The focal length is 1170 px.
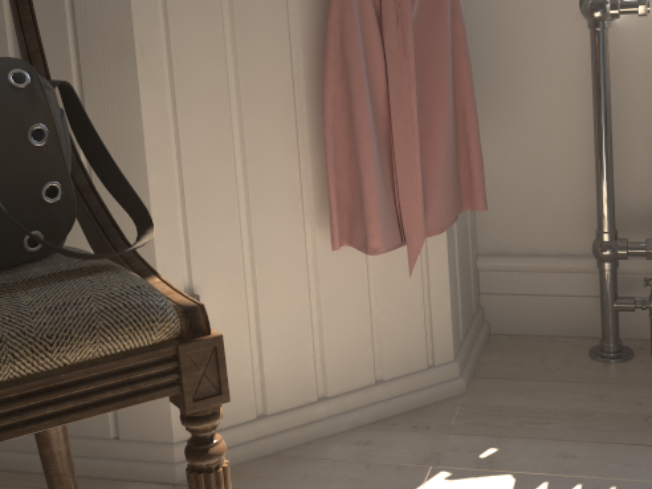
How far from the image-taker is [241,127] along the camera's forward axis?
1.78 m

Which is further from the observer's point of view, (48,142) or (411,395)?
(411,395)

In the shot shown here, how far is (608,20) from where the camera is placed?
1.99 meters

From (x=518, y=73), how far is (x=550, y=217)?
283 millimetres

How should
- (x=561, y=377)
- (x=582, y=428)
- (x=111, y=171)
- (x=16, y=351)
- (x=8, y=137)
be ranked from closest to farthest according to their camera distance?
(x=16, y=351) < (x=8, y=137) < (x=111, y=171) < (x=582, y=428) < (x=561, y=377)

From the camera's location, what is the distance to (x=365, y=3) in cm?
176

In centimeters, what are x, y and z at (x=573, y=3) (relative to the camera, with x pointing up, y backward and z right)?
(44, -210, 45)

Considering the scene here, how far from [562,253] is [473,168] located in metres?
0.37

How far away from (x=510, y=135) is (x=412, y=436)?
24.4 inches

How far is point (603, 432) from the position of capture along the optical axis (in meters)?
1.88

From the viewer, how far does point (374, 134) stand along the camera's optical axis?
1.79 meters

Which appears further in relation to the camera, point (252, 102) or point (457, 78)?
point (457, 78)

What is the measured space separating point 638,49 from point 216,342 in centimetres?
119

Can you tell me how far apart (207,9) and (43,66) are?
1.03 feet

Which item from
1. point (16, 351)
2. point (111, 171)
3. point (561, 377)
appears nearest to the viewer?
point (16, 351)

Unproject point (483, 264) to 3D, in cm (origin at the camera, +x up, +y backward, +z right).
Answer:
(-4, -227, 30)

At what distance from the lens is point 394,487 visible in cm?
177

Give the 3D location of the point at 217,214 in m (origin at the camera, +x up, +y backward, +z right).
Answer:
(0.05, -1.79, -0.16)

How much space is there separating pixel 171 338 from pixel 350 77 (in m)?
0.66

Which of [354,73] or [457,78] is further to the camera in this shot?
[457,78]

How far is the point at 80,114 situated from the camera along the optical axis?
4.37 ft

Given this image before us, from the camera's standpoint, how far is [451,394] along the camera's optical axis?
6.72 ft

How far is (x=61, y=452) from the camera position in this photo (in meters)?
1.53
